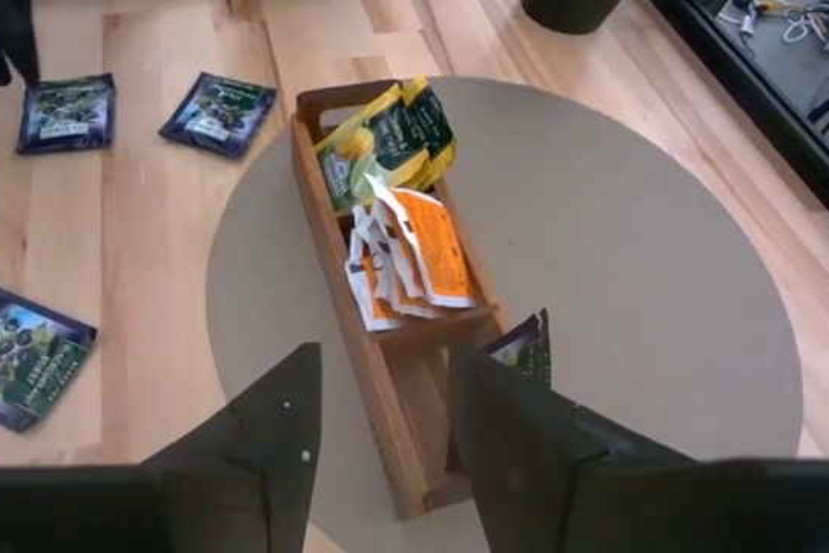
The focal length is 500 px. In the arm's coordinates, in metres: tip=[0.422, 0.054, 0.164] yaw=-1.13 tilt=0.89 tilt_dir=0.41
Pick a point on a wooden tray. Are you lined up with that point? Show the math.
Wooden tray: at (393, 403)
Spot straight below the gripper: (349, 484)
Error right in the picture ~ 0.018 m
Error up in the picture ~ 0.029 m
Picture right, in the arm's axes = (cos(yaw), sin(yaw)) = (cos(-1.13), sin(-1.13)) = (0.427, -0.904)
Picture up, in the arm's axes = (-sin(yaw), cos(yaw)) = (0.904, 0.427)
Move = error right * picture right + error up * picture up = 0.018 * (0.427, -0.904) + 0.029 * (0.904, 0.427) = (0.034, -0.004) m
Goal = tip + move = (0.422, 0.054) + (0.034, -0.004) = (0.456, 0.050) m
Length of the move = sqrt(0.034**2 + (-0.004)**2) = 0.034 m
Lined up (within 0.02 m)? 0.034 >= 0.02, so no
